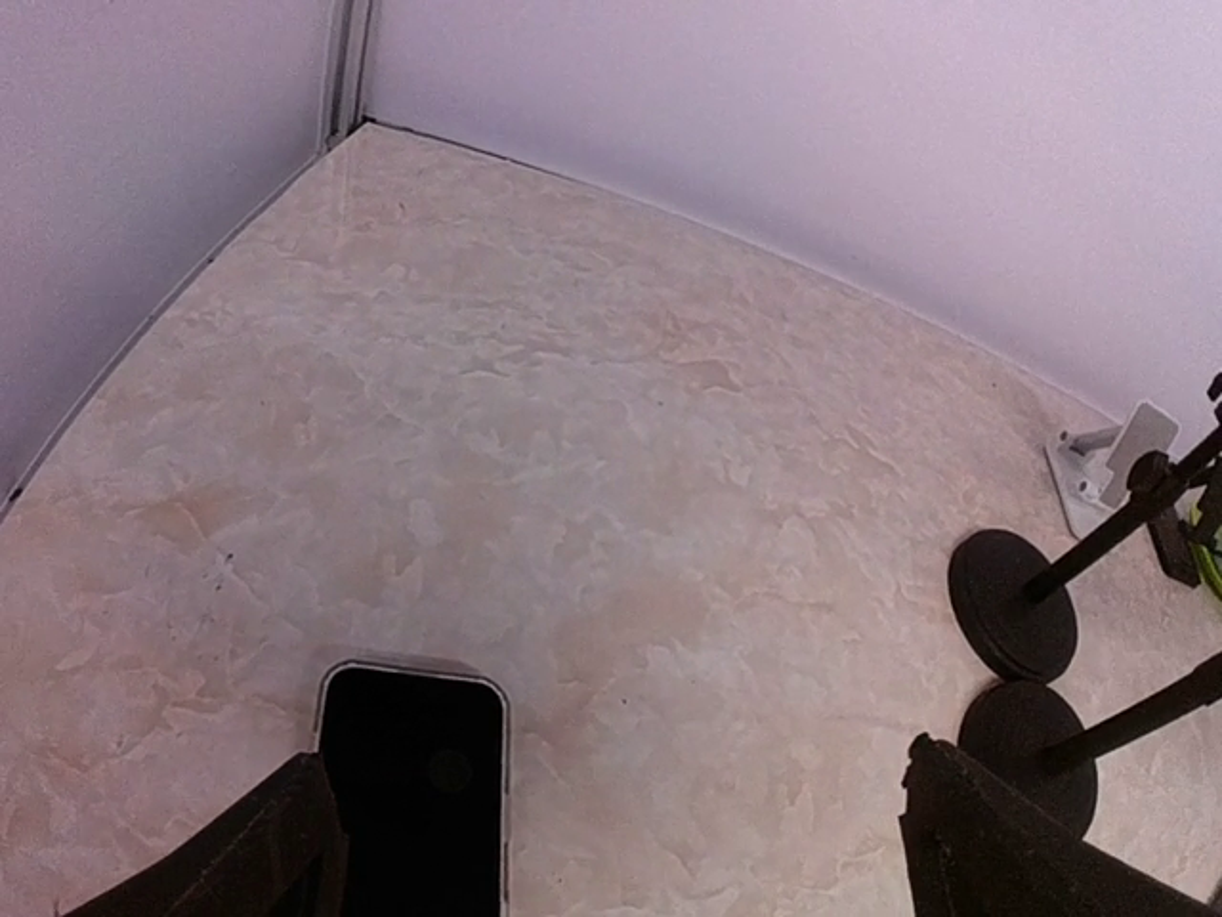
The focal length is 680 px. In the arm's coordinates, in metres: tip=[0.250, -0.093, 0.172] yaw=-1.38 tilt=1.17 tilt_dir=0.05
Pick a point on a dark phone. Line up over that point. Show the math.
Dark phone: pixel (409, 740)
Where the gripper would land: (484, 869)
Gap right in the image ~ -0.031 m
Gap up in the image ~ 0.046 m
Image right, in the arm's axes = (cos(yaw), sin(yaw)) = (cos(-1.38), sin(-1.38)) = (0.190, -0.982)
Image up, in the arm's axes = (-sin(yaw), cos(yaw)) = (0.982, 0.190)
Move = gap right * image right + gap up * image up = -0.031 * (0.190, -0.982) + 0.046 * (0.982, 0.190) = (0.039, 0.039) m
Target = tip + move = (0.250, -0.093) + (0.039, 0.039) = (0.289, -0.054) m
Distance to move = sqrt(0.039**2 + 0.039**2) = 0.055 m
Lined up before moving (within 0.02 m)? 0.055 >= 0.02, so no
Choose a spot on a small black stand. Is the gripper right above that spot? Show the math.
Small black stand: pixel (1020, 730)
Where the gripper would land: (484, 869)
Gap right in the image ~ 0.284 m
Gap up in the image ~ 0.056 m
Image right, in the arm's axes = (cos(yaw), sin(yaw)) = (cos(-1.38), sin(-1.38)) = (0.190, -0.982)
Image up, in the arm's axes = (-sin(yaw), cos(yaw)) = (0.982, 0.190)
Move = gap right * image right + gap up * image up = 0.284 * (0.190, -0.982) + 0.056 * (0.982, 0.190) = (0.109, -0.268) m
Target = tip + move = (0.250, -0.093) + (0.109, -0.268) = (0.359, -0.361) m
Distance to move = sqrt(0.109**2 + (-0.268)**2) = 0.289 m
Lined up (within 0.02 m)? 0.289 >= 0.02, so no
